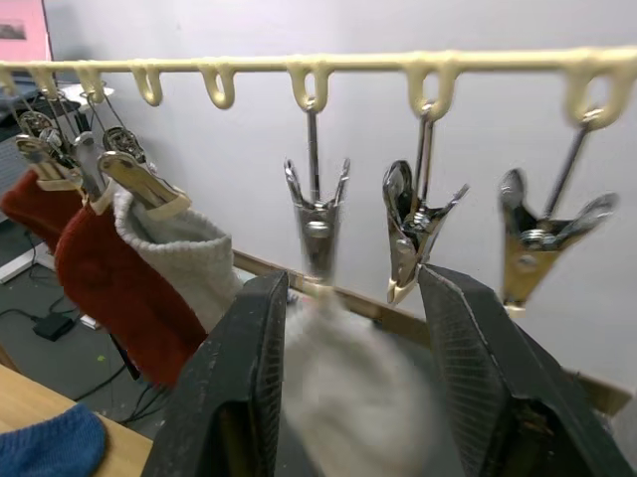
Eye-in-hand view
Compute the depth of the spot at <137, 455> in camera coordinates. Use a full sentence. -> The camera sees the spot at <137, 455> at a depth of 27.7 cm.
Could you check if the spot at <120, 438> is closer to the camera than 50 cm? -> Yes
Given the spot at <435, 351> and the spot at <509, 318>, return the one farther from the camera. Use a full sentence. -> Between the spot at <435, 351> and the spot at <509, 318>, the one lying at greater depth is the spot at <435, 351>.
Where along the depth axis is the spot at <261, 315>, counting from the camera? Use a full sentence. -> Seen from the camera, the spot at <261, 315> lies at a depth of 7.4 cm.
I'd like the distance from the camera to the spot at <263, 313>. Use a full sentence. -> From the lens, the spot at <263, 313> is about 7.5 cm away.
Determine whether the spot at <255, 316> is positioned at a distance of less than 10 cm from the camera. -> Yes
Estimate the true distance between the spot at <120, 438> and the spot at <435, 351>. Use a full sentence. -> The spot at <120, 438> and the spot at <435, 351> are 29.2 cm apart.
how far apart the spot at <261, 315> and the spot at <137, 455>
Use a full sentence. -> In the real scene, the spot at <261, 315> and the spot at <137, 455> are separated by 27.6 cm, point to point.
